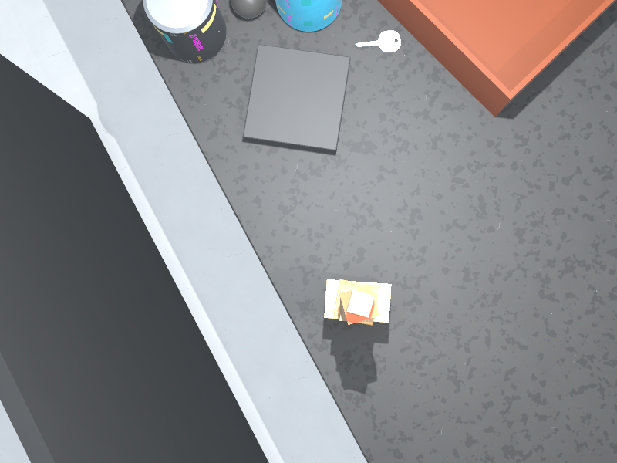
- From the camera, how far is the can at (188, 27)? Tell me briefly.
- 784 mm from the camera.
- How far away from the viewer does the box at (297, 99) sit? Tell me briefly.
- Roughly 862 mm from the viewpoint.
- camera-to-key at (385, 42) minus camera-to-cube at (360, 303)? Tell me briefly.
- 208 mm more distance.
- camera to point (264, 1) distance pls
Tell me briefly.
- Depth: 867 mm.
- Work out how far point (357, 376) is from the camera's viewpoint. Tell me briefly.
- Looks like 855 mm.
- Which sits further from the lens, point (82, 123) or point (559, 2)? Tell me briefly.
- Point (82, 123) lies farther out.
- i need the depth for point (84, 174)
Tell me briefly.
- I'd estimate 1400 mm.
